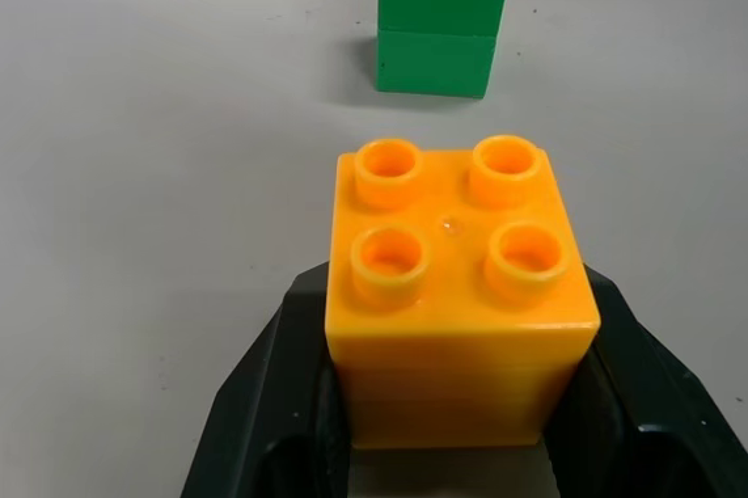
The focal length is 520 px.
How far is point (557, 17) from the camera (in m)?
0.183
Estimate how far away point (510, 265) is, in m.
0.062
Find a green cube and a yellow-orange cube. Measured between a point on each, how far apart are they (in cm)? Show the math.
Green cube: at (417, 63), depth ≈ 14.2 cm
Yellow-orange cube: at (463, 315), depth ≈ 6.3 cm
Difference across the image ≈ 5.9 cm
Depth difference = 14.2 − 6.3 = 7.9 cm
Straight-line distance = √(difference across the image² + depth difference²) = √(5.9² + 7.9²) = 9.9 cm
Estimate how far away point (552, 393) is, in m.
0.073
